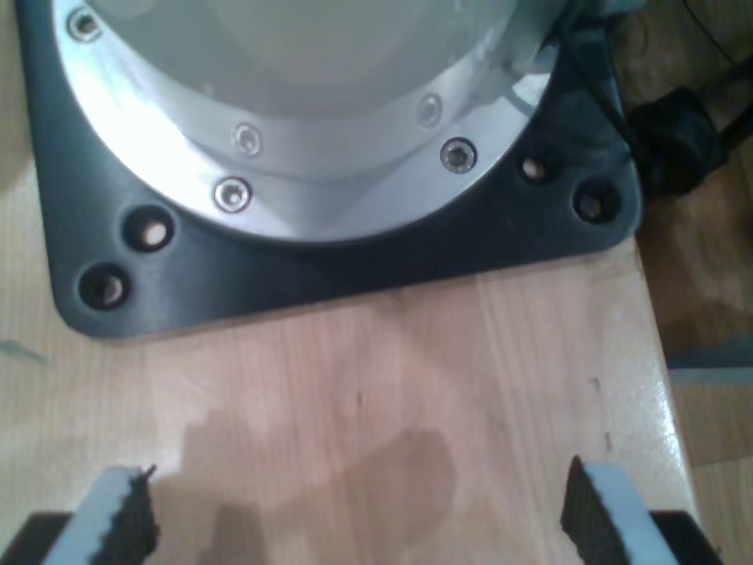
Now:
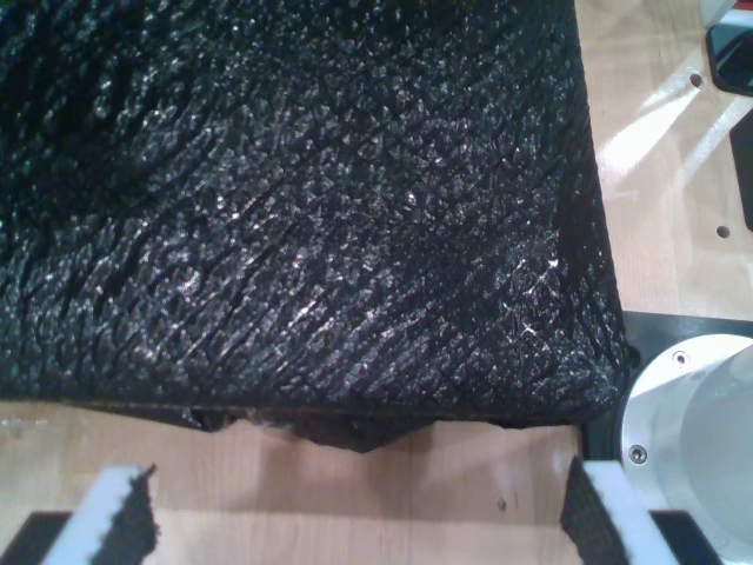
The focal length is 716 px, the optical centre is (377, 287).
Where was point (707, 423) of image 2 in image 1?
out of view
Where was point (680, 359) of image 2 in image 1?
out of view
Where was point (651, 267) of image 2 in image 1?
out of view
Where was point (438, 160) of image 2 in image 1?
out of view
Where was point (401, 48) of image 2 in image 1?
out of view
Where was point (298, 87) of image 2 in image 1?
out of view
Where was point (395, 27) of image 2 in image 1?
out of view
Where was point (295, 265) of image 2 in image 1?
out of view
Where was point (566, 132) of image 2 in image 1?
out of view
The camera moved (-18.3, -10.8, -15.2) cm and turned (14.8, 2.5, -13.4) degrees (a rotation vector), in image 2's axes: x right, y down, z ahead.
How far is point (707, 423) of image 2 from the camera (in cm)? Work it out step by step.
In image 1: out of view, so can't triangulate
Depth ≈ 29.7 cm
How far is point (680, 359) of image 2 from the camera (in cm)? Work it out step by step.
In image 1: out of view, so can't triangulate
Depth ≈ 35.1 cm
